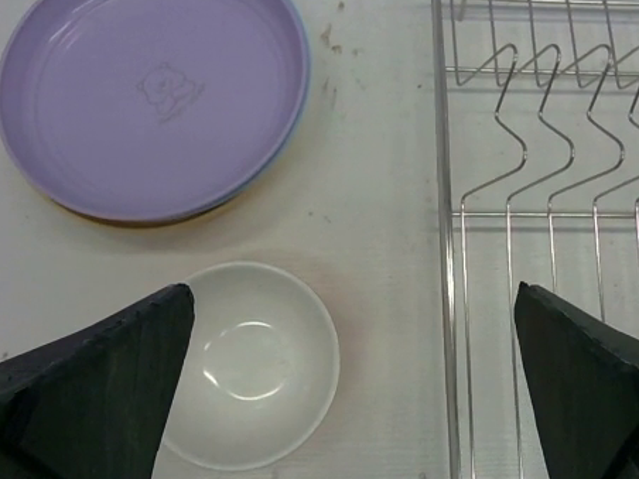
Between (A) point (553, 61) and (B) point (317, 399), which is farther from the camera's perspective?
(A) point (553, 61)

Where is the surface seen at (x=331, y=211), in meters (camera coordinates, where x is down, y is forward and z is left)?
(-0.020, 0.390, -0.009)

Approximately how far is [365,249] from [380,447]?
0.427 ft

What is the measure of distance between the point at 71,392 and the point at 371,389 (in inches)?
11.31

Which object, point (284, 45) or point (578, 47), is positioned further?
point (578, 47)

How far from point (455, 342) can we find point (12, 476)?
306 millimetres

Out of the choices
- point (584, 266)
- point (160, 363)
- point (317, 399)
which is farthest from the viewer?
point (584, 266)

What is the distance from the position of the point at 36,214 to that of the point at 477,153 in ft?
1.029

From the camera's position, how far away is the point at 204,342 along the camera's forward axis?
1.228 ft

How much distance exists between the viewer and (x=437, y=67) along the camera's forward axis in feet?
1.277

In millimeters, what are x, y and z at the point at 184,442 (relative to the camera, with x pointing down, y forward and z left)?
(114, 319, 75)

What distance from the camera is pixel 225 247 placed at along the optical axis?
38.9 centimetres

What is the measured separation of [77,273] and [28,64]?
0.141m

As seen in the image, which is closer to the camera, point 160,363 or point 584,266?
point 160,363

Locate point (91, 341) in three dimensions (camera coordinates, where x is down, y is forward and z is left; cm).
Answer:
(1.9, 10.6, 4.2)

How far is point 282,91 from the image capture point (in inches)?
14.38

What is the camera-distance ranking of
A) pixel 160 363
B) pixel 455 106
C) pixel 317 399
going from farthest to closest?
1. pixel 455 106
2. pixel 317 399
3. pixel 160 363

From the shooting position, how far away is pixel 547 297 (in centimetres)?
12.6

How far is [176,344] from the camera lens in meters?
0.142

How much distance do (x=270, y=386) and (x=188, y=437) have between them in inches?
2.37

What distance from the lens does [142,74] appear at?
15.12 inches

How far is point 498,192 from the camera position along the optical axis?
385 millimetres

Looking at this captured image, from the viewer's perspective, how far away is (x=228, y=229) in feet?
1.284
